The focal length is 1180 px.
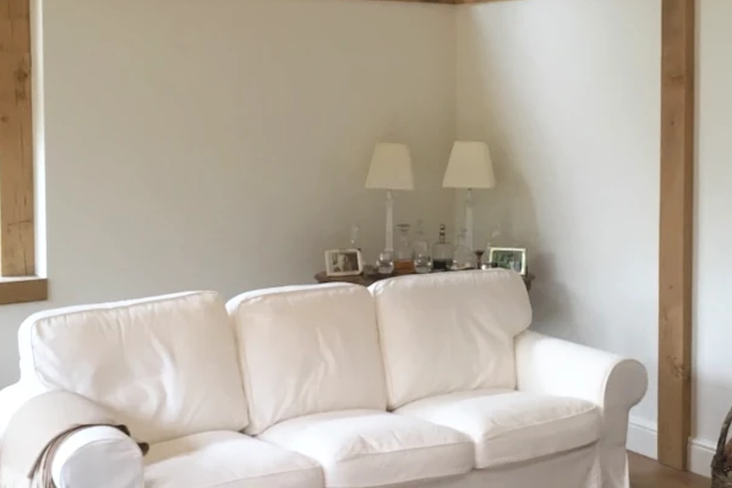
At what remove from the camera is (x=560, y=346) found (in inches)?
175

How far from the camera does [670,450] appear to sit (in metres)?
5.00

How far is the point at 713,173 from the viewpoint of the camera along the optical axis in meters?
4.73

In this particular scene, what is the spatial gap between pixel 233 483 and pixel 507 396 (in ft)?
3.86

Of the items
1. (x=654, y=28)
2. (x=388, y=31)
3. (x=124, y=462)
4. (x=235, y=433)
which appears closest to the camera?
(x=124, y=462)

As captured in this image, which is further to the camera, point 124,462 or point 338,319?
point 338,319

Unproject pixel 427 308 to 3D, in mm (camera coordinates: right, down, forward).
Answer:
(234, 242, 4459)

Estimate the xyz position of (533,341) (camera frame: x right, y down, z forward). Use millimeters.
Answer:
(644, 375, 4542)

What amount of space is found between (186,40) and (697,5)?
228 cm

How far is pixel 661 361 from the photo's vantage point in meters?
5.01

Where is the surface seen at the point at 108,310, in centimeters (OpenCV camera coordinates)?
(-84, 21, 396)

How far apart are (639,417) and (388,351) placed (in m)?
1.48

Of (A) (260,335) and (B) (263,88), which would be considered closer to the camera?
(A) (260,335)

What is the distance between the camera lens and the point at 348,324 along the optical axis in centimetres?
429

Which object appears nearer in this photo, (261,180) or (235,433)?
(235,433)

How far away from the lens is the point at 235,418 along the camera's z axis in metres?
4.02

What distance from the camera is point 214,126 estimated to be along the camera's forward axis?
5504mm

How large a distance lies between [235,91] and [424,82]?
109 centimetres

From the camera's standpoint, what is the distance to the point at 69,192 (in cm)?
517

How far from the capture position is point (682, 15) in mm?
4716

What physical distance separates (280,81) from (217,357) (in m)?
2.01

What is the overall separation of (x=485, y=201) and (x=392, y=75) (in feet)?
2.68

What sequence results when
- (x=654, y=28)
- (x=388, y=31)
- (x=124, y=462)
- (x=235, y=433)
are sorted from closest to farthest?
(x=124, y=462)
(x=235, y=433)
(x=654, y=28)
(x=388, y=31)
